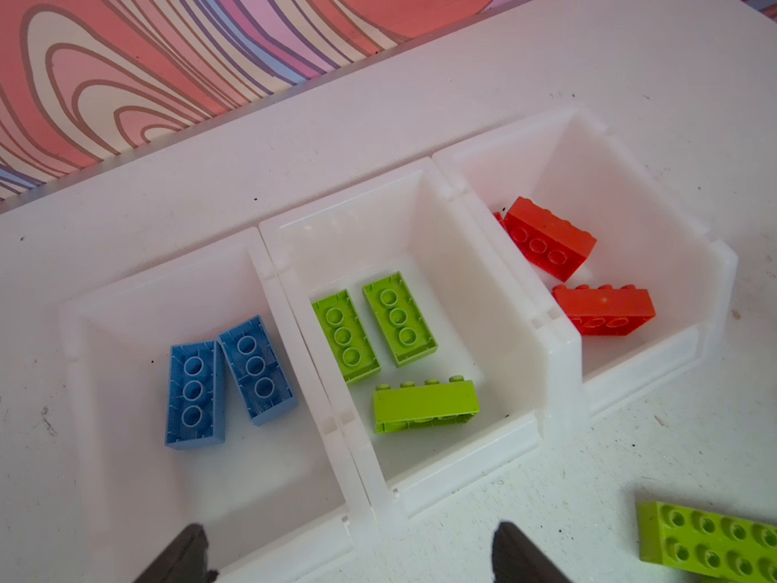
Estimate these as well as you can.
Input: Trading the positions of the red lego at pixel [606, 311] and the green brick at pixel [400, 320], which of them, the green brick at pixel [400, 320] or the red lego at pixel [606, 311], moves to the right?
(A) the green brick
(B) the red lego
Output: A
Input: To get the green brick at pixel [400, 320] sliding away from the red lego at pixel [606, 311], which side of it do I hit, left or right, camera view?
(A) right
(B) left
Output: A
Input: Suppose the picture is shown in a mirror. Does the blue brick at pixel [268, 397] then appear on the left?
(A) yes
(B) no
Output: B
